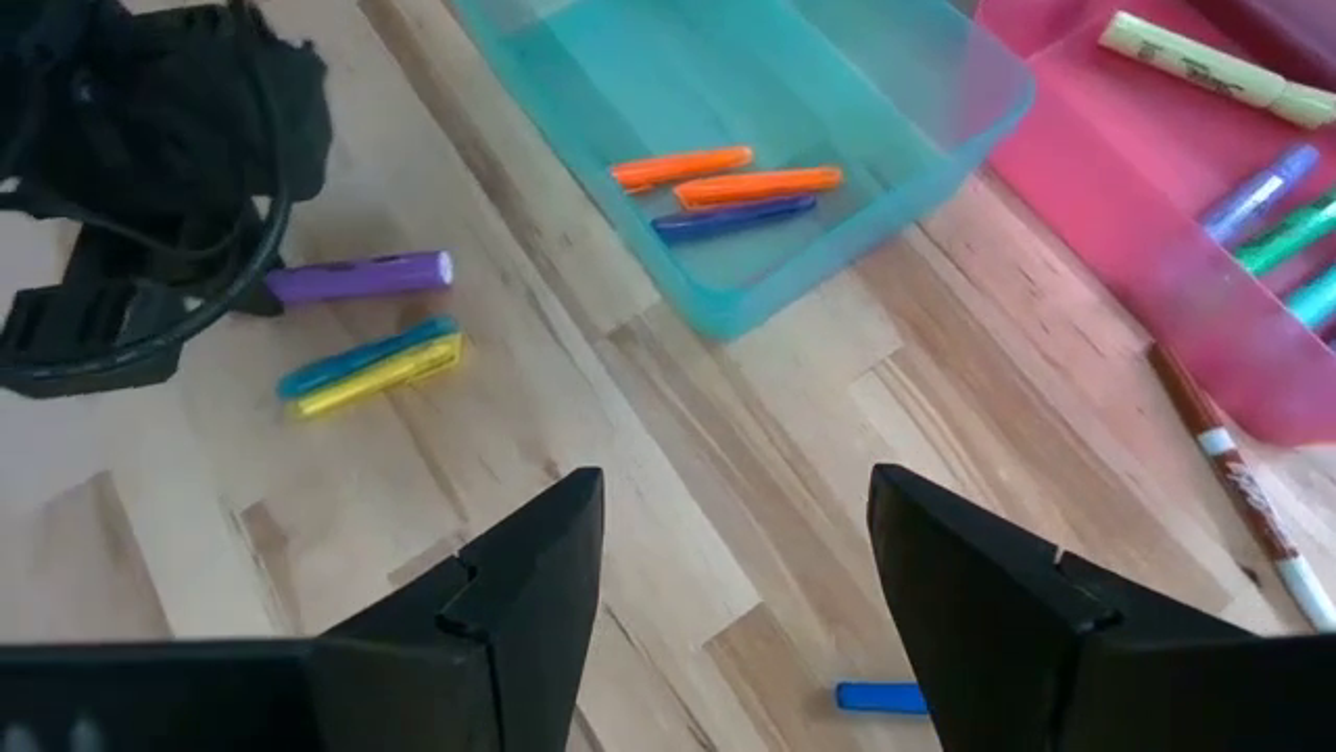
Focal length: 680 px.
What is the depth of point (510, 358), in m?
0.330
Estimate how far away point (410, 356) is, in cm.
32.1
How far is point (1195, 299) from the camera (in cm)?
29.1
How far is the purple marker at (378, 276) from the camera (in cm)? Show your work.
Physical span ≈ 8.8 cm
Edge pixels: (271, 289), (451, 268)
Span in the image = √((451 − 271)² + (289 − 268)²) = 181 px
Distance from the camera = focal length × physical span ÷ span in the image = 680 × 8.8 ÷ 181 = 33.1 cm
